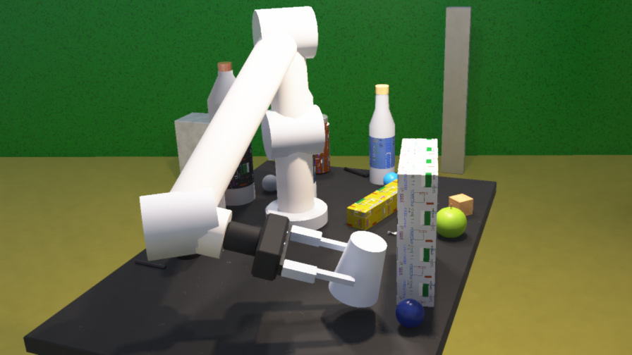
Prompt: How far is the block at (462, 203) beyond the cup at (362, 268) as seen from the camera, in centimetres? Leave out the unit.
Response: 38.2

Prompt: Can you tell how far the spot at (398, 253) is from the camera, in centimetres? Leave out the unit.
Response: 98.5

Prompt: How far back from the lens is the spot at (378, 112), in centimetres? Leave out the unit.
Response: 147.1

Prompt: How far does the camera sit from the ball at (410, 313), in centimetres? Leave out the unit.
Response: 93.4

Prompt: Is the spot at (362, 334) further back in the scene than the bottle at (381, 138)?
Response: no

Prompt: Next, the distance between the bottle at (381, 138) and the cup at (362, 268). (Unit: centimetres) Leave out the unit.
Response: 59.4

